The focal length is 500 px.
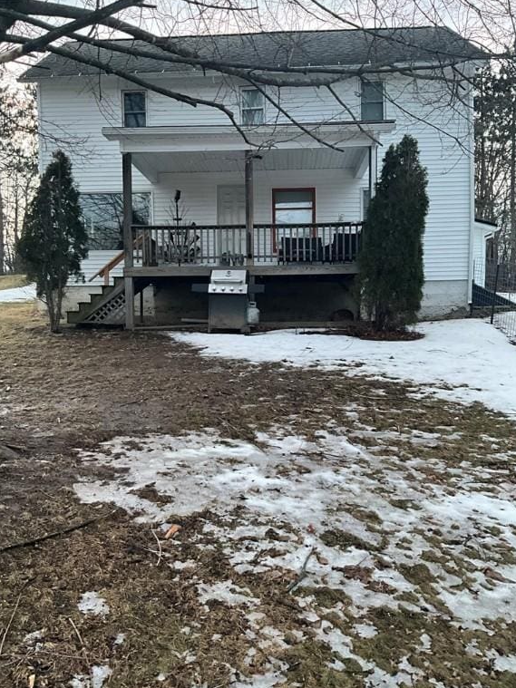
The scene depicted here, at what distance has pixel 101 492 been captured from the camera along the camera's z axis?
295 centimetres

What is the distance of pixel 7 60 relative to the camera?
3533mm

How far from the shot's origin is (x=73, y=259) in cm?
1006

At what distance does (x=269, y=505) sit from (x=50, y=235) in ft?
28.1

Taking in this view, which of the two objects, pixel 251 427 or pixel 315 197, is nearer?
pixel 251 427

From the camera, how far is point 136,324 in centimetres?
1121

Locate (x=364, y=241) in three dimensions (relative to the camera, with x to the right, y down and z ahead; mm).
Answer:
(2035, -1965, 9672)

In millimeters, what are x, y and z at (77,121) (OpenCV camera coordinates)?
(-4516, -5584, 12634)

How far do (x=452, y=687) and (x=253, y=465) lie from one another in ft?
6.41

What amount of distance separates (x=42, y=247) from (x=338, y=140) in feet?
19.8

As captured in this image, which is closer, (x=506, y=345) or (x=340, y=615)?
(x=340, y=615)

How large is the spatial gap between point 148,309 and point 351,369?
752cm

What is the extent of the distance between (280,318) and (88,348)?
537 cm

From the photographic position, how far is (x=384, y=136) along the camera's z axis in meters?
12.0

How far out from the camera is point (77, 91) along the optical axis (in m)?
12.4

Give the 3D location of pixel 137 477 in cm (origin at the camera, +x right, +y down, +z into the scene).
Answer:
(-76, 84, 318)

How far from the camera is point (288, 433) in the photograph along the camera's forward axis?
4.14 meters

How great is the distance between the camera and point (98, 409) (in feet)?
15.7

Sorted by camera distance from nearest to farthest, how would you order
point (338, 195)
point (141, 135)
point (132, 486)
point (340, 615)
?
point (340, 615) → point (132, 486) → point (141, 135) → point (338, 195)

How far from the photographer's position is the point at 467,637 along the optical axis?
6.03 feet

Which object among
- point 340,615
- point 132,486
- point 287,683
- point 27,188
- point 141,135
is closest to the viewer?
point 287,683

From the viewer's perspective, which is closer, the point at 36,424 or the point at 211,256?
the point at 36,424

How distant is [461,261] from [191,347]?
7.94m
